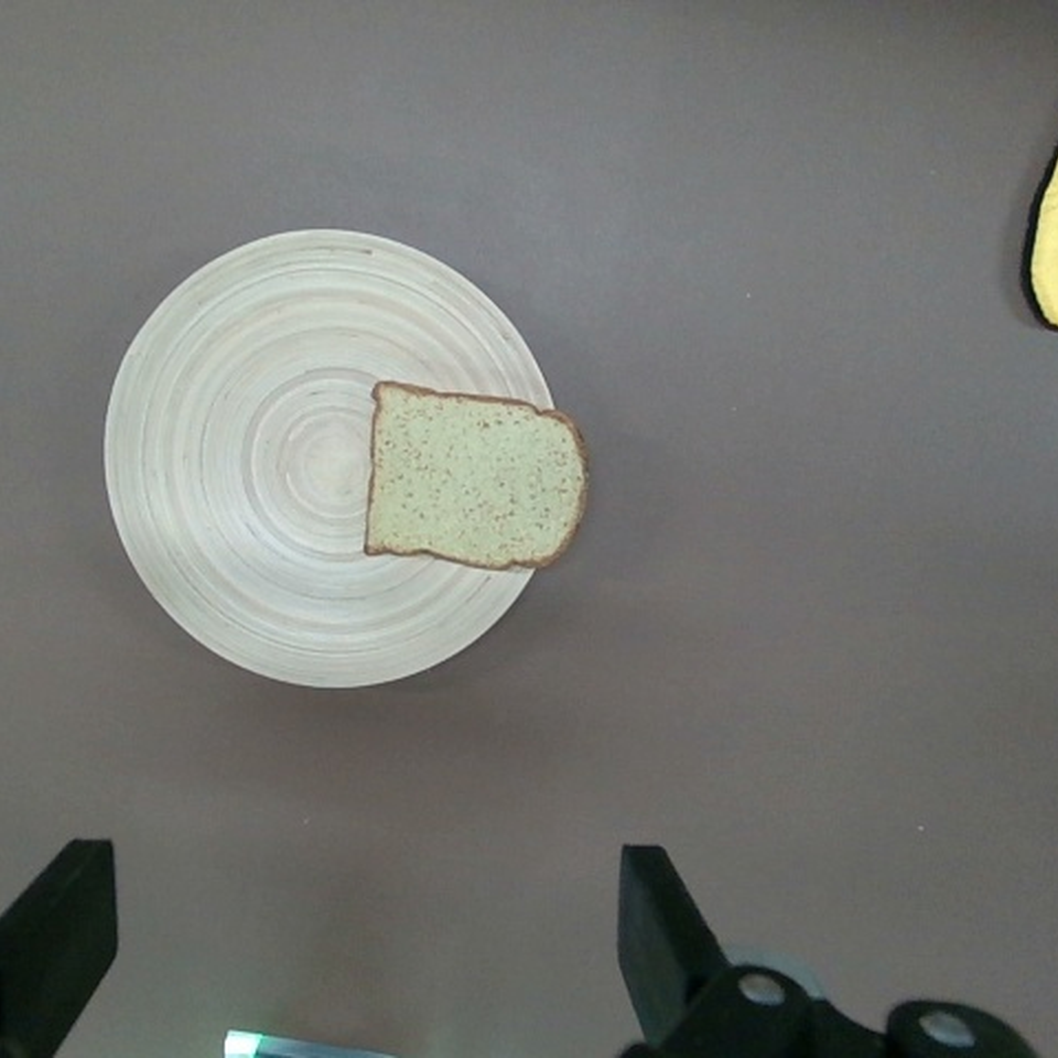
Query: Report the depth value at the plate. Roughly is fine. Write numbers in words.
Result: fifty-seven centimetres
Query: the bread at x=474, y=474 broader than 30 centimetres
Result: nope
